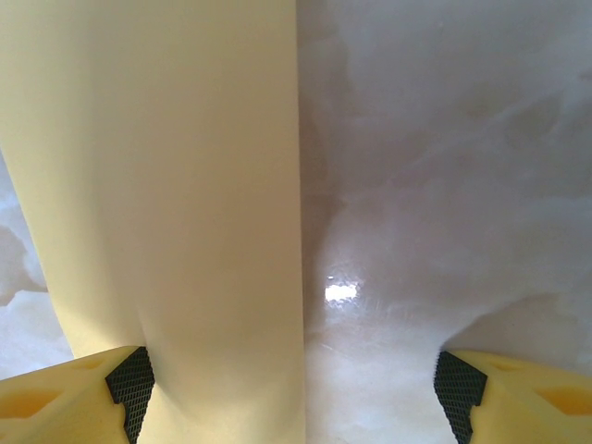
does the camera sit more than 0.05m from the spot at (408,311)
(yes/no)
yes
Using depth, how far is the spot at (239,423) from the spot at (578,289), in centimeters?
9.6cm
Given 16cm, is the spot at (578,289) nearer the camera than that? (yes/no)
yes
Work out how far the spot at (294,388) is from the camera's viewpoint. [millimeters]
103mm
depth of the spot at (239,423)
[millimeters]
110mm
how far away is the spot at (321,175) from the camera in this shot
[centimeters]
7.9cm
